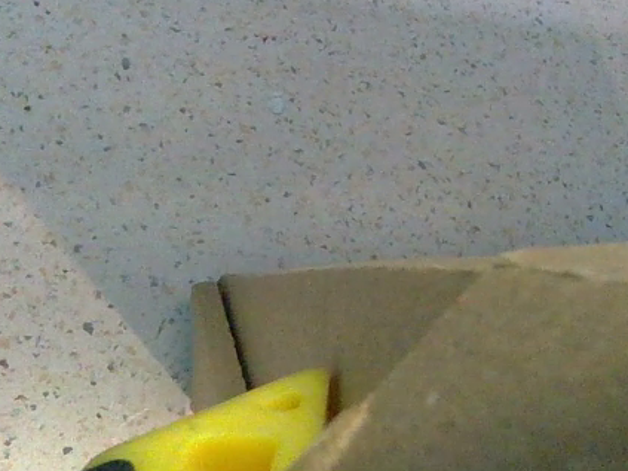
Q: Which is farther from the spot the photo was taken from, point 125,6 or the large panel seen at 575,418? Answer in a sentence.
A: Of point 125,6 and the large panel seen at 575,418, the one sitting further away is point 125,6.
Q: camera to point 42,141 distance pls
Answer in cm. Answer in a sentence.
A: Looking through the camera, point 42,141 is about 21.8 cm away.
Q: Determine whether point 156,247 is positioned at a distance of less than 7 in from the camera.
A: No
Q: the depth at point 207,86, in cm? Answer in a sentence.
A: Point 207,86 lies at roughly 24.3 cm from the camera.
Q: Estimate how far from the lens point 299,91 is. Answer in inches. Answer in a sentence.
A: The camera is separated from point 299,91 by 10.0 in.
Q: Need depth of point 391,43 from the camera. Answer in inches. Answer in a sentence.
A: Point 391,43 appears at a camera distance of 10.9 in.
